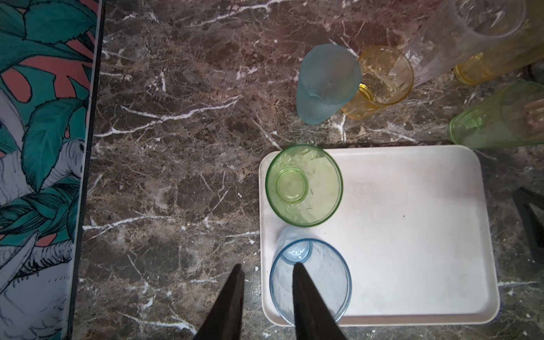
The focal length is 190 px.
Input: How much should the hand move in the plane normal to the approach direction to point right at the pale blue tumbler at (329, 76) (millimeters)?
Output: right: 85, up: 72
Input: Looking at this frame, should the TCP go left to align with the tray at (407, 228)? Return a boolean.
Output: false
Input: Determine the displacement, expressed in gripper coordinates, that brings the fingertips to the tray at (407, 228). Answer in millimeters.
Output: right: 246, down: 154, forward: 185
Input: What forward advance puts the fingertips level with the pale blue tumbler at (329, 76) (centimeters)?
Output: 20.9
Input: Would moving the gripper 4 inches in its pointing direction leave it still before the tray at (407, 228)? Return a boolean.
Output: true
